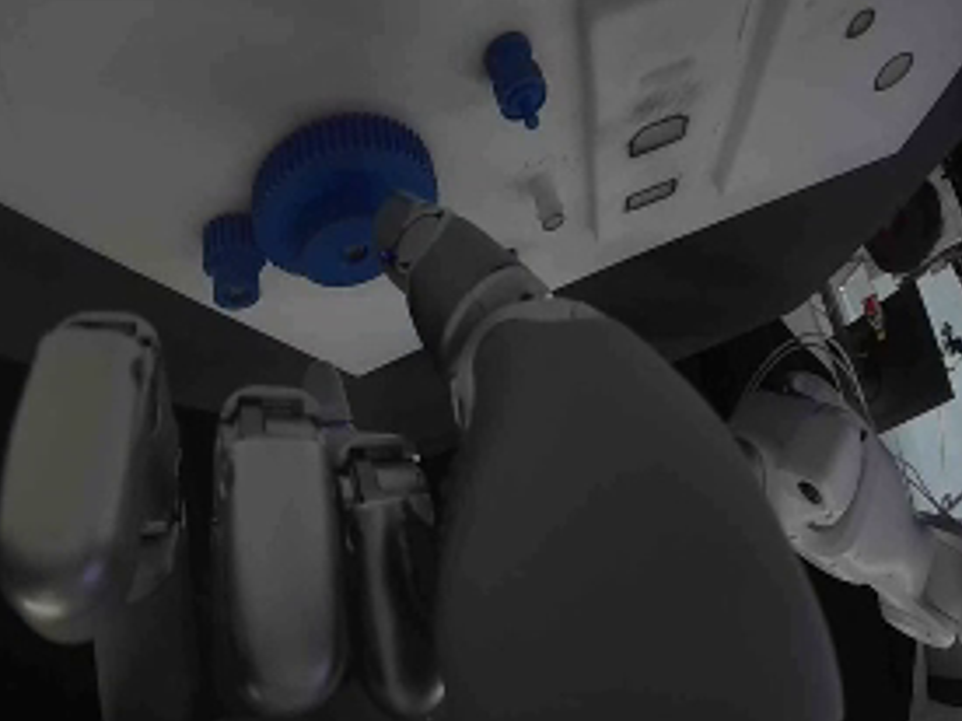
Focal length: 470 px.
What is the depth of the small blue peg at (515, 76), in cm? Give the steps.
Real size ≈ 2.2 cm
Opposite edges: (501, 37), (534, 129)
Size in pixels = √((534 − 501)² + (129 − 37)²) = 98 px
Depth = focal length × real size ÷ size in pixels = 470 × 2.2 ÷ 98 = 10.6 cm
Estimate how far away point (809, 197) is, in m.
0.248
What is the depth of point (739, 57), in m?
0.128
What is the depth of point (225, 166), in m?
0.121
